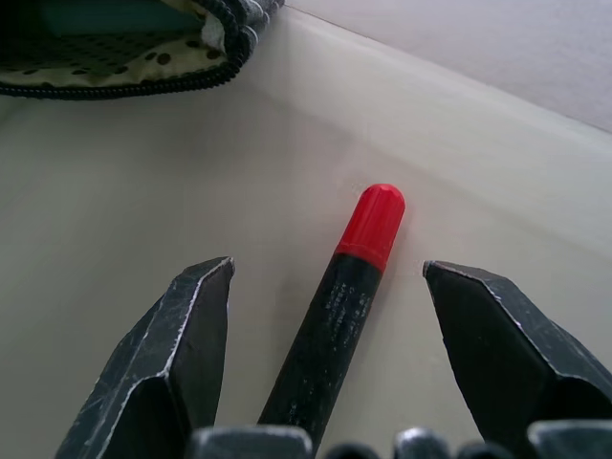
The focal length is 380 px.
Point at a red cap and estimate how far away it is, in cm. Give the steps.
Location: (373, 225)
Edges: (352, 214), (396, 233)
Apparent span = √((396 − 352)² + (233 − 214)²) = 48 px
Real span ≈ 1.7 cm
Depth = focal length × real span ÷ apparent span = 380 × 1.7 ÷ 48 = 13.5 cm
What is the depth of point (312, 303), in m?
0.12
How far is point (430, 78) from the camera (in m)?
0.18
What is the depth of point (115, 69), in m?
0.15
